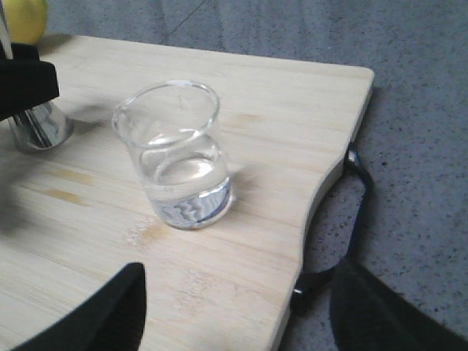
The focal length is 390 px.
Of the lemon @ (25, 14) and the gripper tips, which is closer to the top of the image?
The lemon @ (25, 14) is closer to the top edge than the gripper tips.
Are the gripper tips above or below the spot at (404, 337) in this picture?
In the picture, the gripper tips are above the spot at (404, 337).
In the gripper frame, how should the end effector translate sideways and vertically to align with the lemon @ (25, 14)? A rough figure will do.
Move the gripper 7 inches to the left and 3 inches up.
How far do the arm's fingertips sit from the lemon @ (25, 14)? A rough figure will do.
It's 14 inches.
